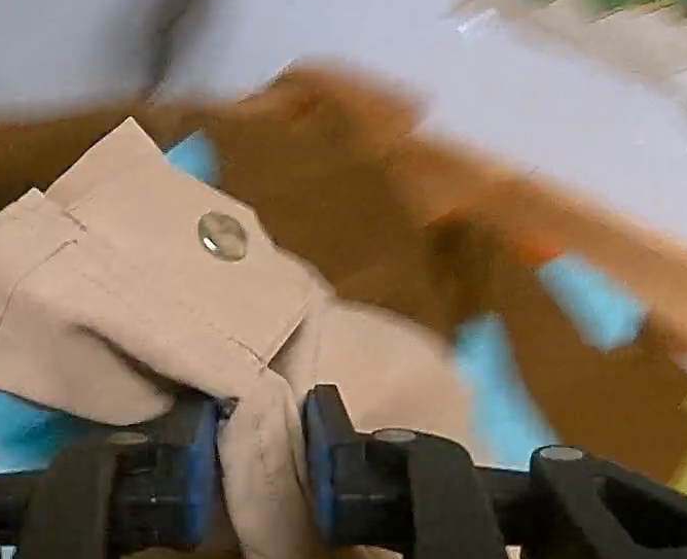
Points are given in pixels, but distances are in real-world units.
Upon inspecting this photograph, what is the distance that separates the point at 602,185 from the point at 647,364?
7.82 inches

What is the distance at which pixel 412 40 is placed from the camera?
600 millimetres

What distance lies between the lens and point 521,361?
362 mm

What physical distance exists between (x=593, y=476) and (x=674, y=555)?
2.3 cm

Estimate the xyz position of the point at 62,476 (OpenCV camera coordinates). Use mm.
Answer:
(-34, 25, 89)

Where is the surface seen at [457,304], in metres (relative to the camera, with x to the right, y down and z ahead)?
(0.053, 0.012, 0.352)

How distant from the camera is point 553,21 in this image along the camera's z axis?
0.553 metres

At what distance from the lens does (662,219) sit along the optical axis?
0.559 metres

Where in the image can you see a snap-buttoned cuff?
(129, 300)

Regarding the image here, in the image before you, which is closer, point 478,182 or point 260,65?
point 478,182

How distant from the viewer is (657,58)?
0.530 metres

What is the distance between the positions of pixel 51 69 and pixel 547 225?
535mm

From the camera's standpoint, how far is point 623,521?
87mm

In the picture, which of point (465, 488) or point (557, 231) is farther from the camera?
point (557, 231)

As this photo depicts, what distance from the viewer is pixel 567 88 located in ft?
1.845

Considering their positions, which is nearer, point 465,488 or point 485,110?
point 465,488

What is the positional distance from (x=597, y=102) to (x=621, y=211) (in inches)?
3.38

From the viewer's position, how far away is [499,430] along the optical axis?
0.340 metres
